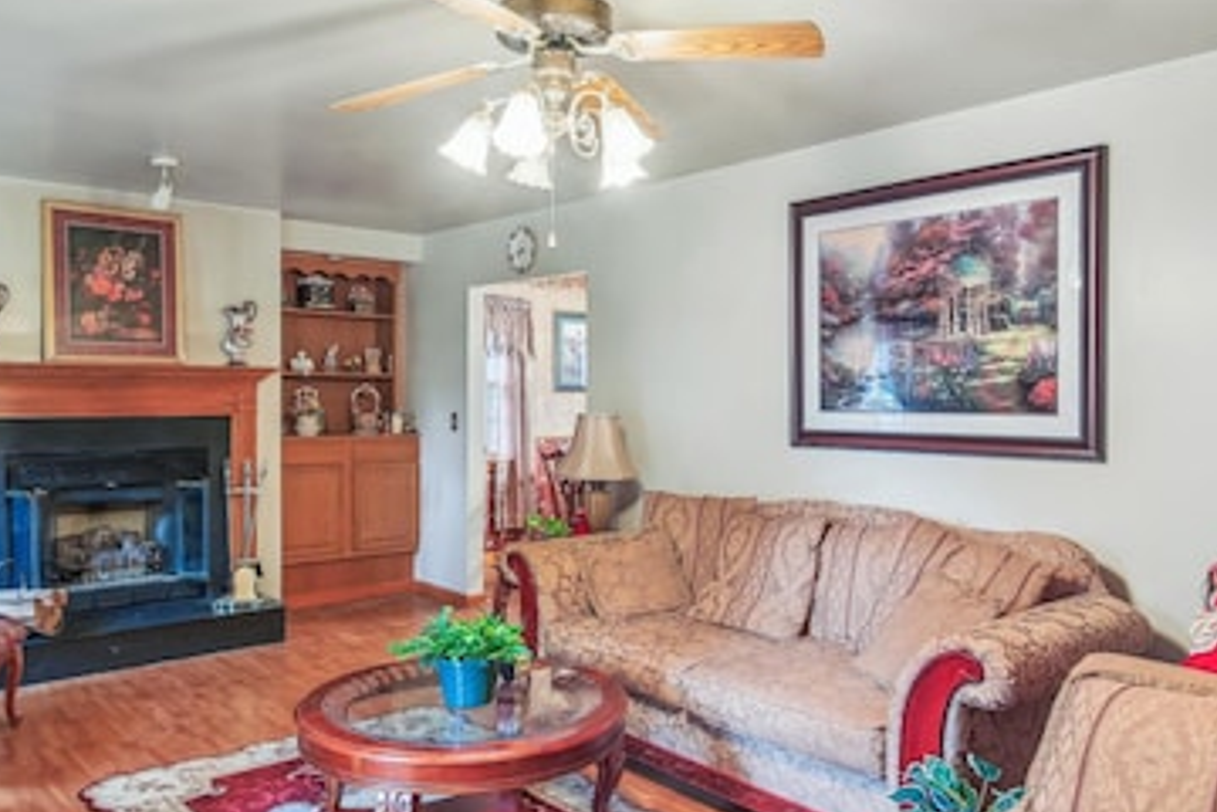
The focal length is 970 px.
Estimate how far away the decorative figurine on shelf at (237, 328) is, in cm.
534.0
